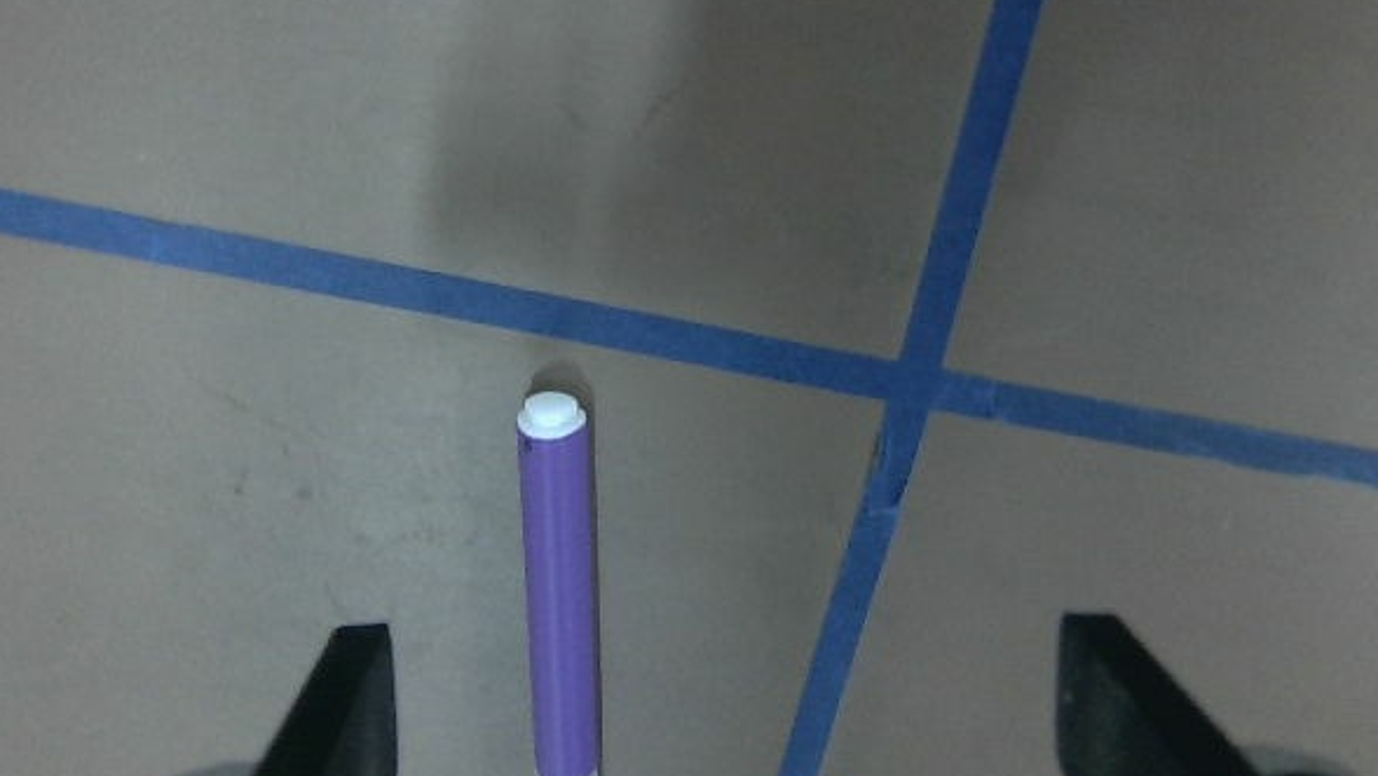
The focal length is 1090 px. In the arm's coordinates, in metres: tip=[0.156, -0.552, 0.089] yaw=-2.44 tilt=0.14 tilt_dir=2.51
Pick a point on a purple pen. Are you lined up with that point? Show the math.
Purple pen: at (551, 423)
Spot straight below the gripper: (677, 406)
Offset right in the image ≈ -0.029 m
Offset up in the image ≈ 0.002 m
Image right, in the arm's axes = (cos(yaw), sin(yaw)) = (cos(-2.44), sin(-2.44)) = (-0.764, -0.645)
Image up, in the arm's axes = (-sin(yaw), cos(yaw)) = (0.645, -0.764)
Move = offset right × image right + offset up × image up = -0.029 × (-0.764, -0.645) + 0.002 × (0.645, -0.764) = (0.023, 0.017) m
Target = tip + move = (0.156, -0.552) + (0.023, 0.017) = (0.179, -0.535) m
Length of the move = √(0.023² + 0.017²) = 0.029 m
Lined up (within 0.02 m)? 0.029 ≥ 0.02, so no
